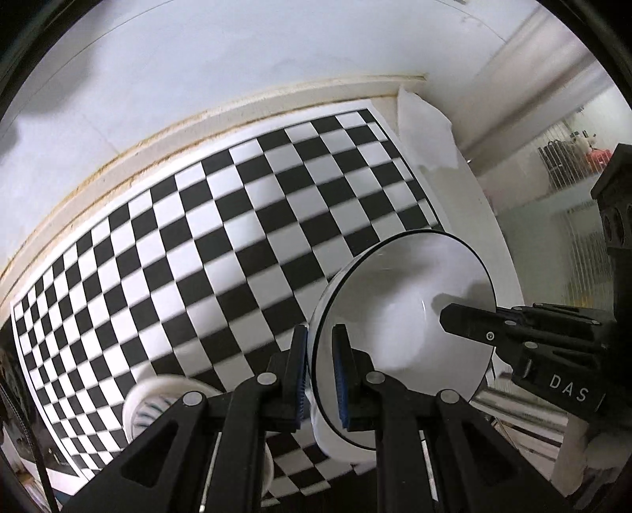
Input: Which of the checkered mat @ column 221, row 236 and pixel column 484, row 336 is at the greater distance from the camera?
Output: checkered mat @ column 221, row 236
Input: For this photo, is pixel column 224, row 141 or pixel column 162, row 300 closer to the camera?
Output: pixel column 162, row 300
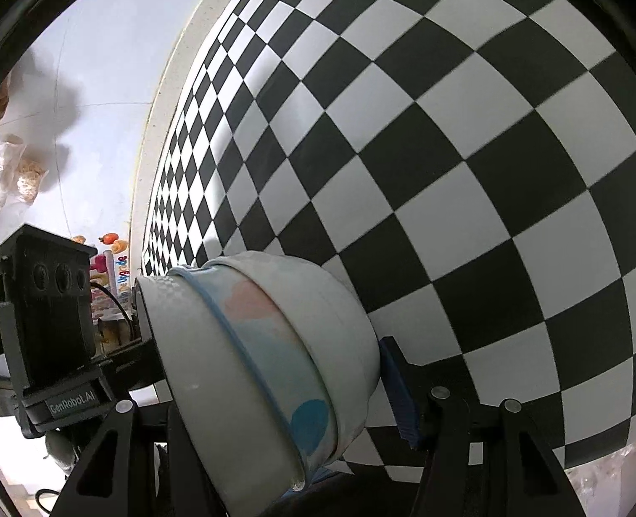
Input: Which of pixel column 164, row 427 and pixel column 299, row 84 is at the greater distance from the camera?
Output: pixel column 299, row 84
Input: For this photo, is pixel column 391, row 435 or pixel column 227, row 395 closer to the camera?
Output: pixel column 227, row 395
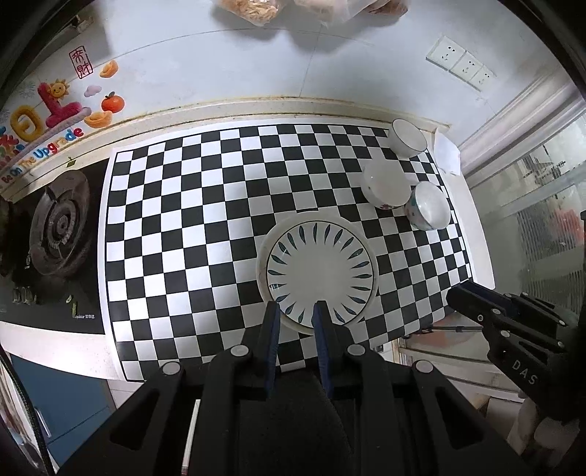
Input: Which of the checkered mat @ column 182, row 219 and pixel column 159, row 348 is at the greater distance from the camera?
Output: checkered mat @ column 182, row 219
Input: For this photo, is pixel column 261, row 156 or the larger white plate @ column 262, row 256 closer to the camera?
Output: larger white plate @ column 262, row 256
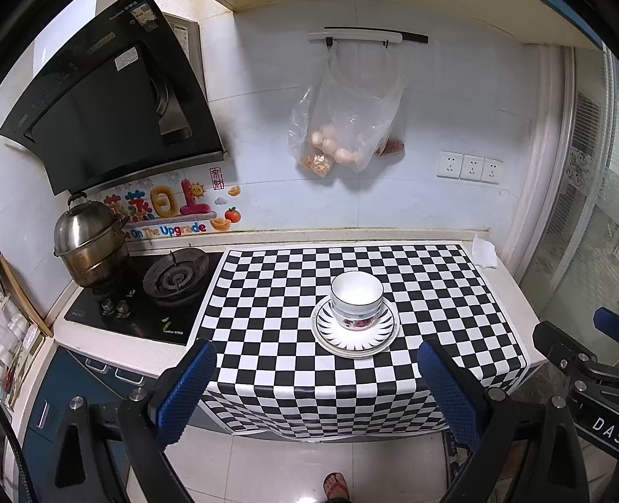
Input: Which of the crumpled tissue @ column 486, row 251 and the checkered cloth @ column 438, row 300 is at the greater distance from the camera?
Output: crumpled tissue
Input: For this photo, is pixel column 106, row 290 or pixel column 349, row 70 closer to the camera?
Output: pixel column 349, row 70
